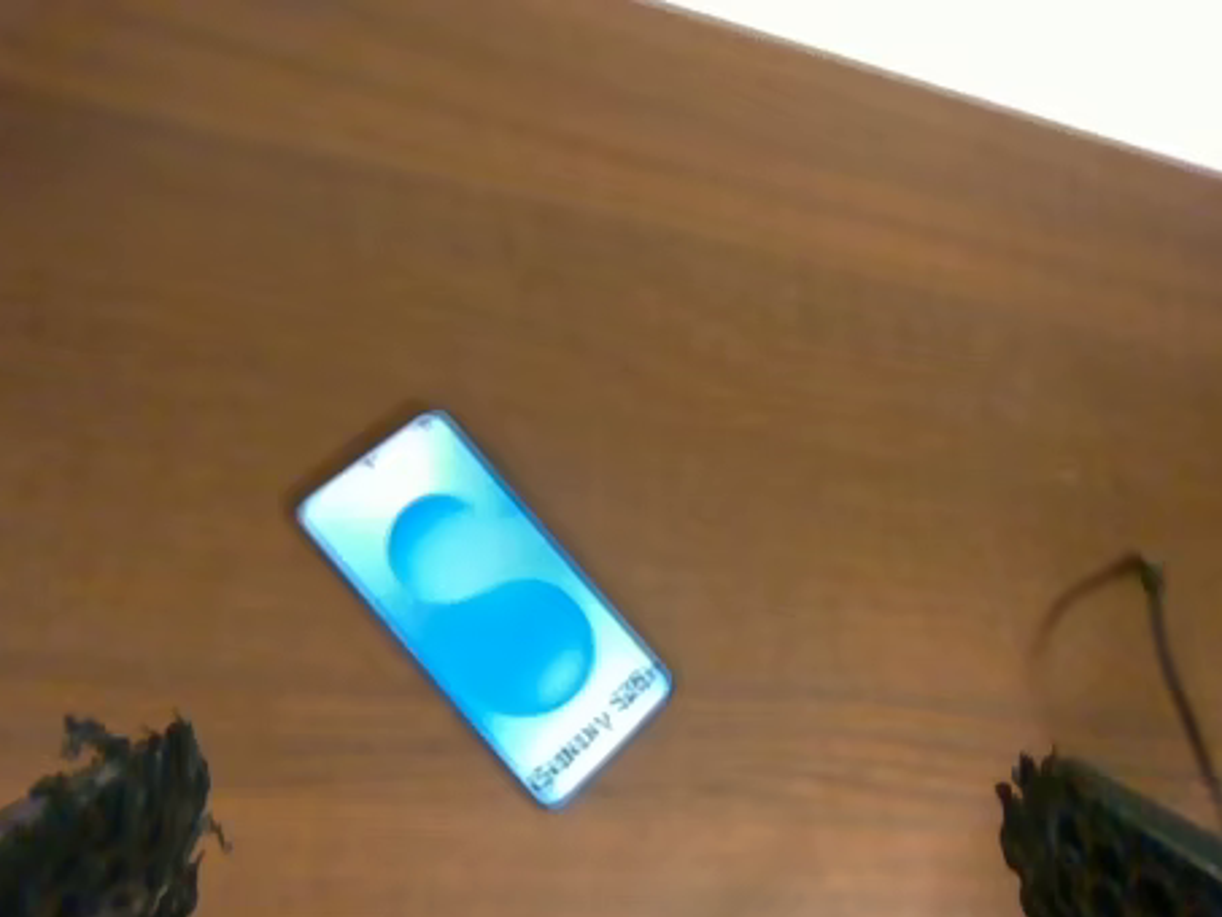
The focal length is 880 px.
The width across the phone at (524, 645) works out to 7.3 centimeters.
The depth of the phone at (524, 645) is 35.7 centimeters.
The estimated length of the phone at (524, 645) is 15.8 centimeters.
